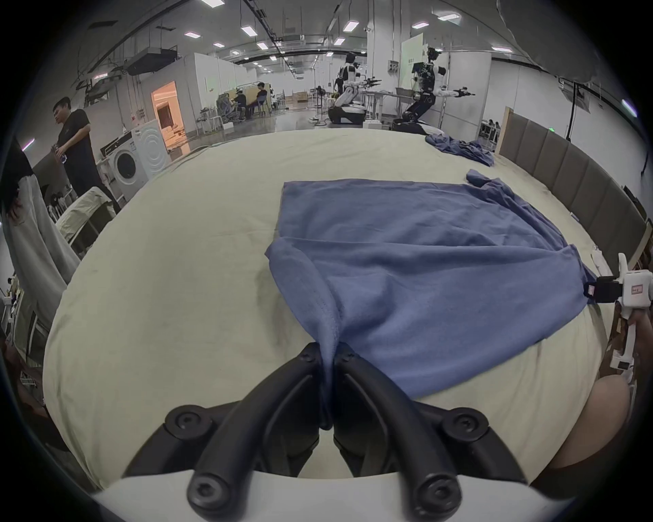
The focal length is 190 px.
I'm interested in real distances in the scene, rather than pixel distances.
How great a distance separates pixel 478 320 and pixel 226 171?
22.78 inches

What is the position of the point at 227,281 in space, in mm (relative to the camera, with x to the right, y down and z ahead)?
(-107, 21, 191)

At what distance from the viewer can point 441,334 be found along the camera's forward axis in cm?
13.6

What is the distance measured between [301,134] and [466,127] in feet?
9.64

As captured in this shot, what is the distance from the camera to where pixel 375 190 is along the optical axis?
0.32 m

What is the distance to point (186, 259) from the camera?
21.6cm

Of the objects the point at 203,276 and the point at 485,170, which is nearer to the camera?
the point at 203,276

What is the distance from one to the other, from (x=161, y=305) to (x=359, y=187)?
34.5 cm

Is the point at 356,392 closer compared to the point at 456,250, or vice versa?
the point at 356,392

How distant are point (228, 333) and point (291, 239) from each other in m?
0.13

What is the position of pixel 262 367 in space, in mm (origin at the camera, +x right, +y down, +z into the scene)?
(-51, 83, 133)

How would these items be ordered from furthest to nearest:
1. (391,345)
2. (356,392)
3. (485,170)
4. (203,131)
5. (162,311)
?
(203,131), (485,170), (162,311), (391,345), (356,392)

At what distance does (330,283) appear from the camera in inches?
6.55

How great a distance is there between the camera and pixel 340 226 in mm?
243

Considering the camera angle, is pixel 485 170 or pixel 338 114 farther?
pixel 338 114

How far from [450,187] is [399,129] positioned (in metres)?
2.45

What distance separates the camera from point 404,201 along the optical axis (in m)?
0.29

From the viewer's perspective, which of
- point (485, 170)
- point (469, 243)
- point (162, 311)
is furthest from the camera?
point (485, 170)

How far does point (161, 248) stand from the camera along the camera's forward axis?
0.774 feet

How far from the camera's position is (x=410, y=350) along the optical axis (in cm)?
13.0

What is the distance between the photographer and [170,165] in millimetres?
601

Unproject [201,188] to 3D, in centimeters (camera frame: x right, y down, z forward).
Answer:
(-29.4, -17.3, 37.2)

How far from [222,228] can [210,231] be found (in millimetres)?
22
